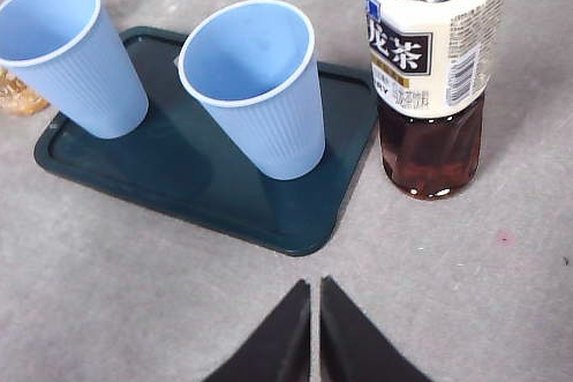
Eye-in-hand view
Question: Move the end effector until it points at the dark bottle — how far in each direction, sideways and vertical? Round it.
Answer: Right 2 inches / up 2 inches.

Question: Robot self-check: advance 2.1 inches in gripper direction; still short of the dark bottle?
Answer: Yes.

